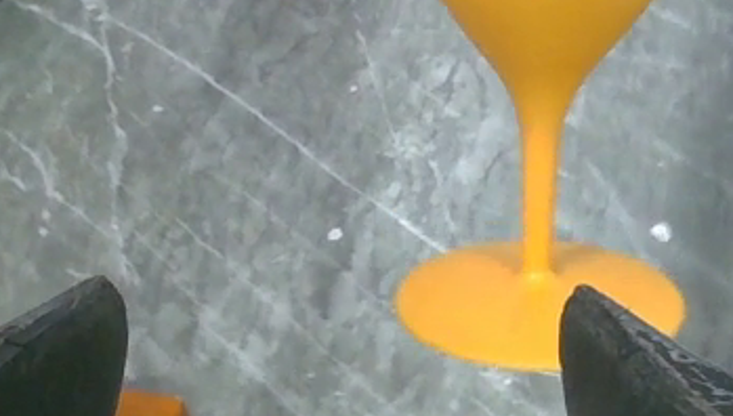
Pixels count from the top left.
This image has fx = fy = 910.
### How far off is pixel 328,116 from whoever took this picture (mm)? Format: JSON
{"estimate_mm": 491}

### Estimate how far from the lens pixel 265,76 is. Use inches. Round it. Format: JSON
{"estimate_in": 20}

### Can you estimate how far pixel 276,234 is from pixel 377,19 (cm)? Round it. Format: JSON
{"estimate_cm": 16}

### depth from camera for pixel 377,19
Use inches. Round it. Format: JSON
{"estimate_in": 21}

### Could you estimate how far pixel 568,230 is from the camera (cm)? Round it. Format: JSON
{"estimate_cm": 44}

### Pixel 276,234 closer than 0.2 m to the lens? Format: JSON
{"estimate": false}

